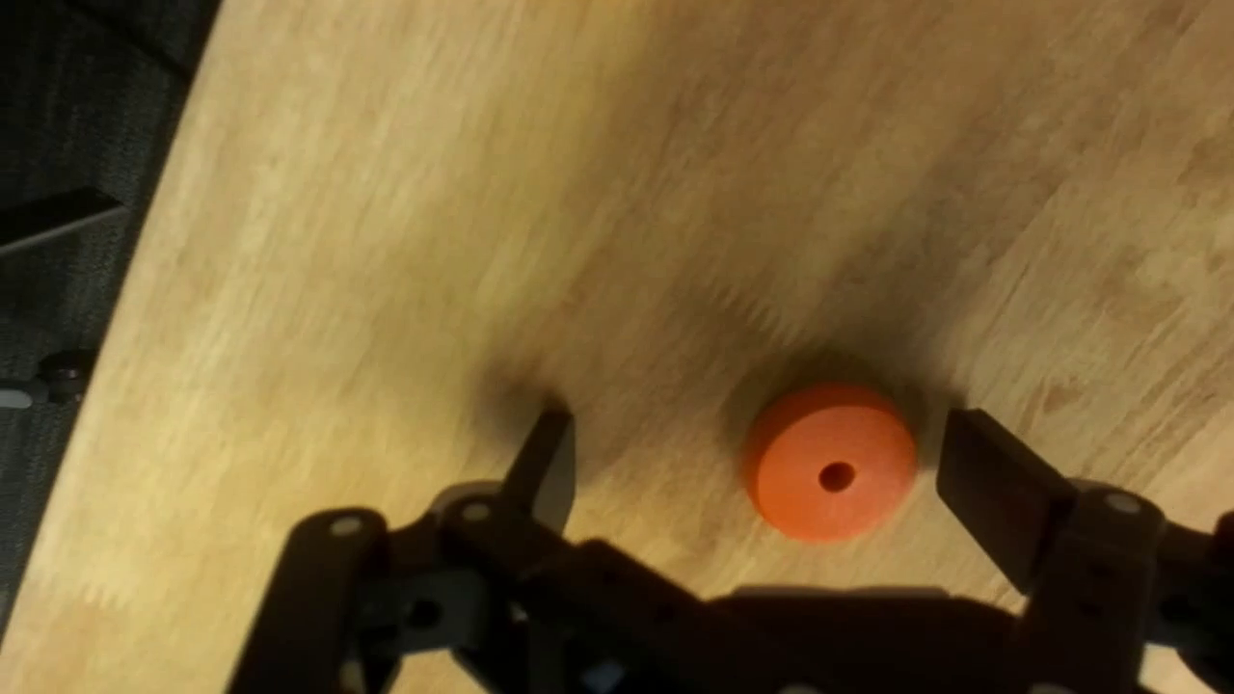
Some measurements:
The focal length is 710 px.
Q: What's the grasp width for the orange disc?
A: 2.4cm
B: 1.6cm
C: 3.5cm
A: C
